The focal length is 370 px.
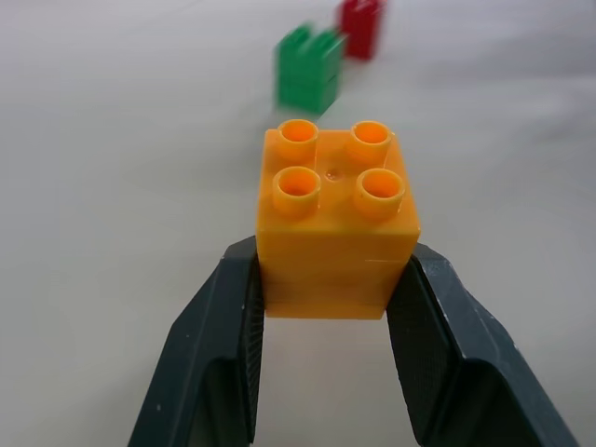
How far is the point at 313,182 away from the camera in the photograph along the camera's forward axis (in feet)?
0.242

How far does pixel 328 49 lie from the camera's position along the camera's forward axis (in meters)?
0.216

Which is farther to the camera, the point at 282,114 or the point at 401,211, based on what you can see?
the point at 282,114

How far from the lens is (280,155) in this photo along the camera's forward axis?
0.280 ft

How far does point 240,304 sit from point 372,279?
0.101ft

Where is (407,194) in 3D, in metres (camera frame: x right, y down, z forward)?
(0.023, -0.007, 0.079)

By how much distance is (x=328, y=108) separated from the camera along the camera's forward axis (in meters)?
0.238

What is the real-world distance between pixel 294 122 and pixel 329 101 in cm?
16.1

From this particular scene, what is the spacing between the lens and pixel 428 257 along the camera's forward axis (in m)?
0.079

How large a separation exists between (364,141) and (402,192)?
2.3cm

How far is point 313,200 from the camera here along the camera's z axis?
0.071 metres

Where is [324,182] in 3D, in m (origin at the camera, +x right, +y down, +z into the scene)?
(0.006, -0.009, 0.081)

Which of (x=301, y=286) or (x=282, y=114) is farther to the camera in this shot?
(x=282, y=114)

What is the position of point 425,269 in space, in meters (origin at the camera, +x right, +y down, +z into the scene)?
(0.026, 0.009, 0.075)

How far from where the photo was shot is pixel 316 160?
85 mm

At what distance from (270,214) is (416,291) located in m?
0.033

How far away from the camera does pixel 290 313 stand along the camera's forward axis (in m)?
0.089

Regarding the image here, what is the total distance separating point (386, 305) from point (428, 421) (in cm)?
2.8

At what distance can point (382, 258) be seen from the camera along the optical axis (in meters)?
0.077

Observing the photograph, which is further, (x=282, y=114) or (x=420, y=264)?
(x=282, y=114)
